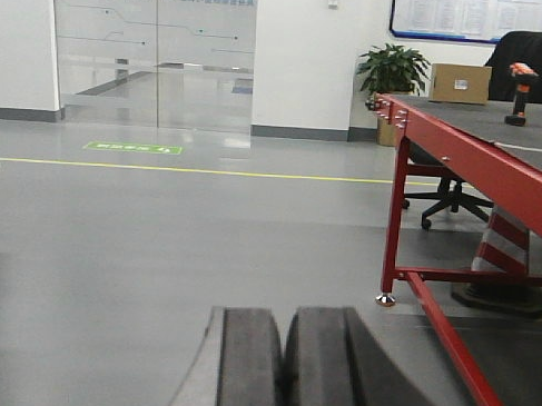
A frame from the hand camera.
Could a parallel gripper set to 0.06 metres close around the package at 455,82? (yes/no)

No.

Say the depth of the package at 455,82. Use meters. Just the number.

2.27

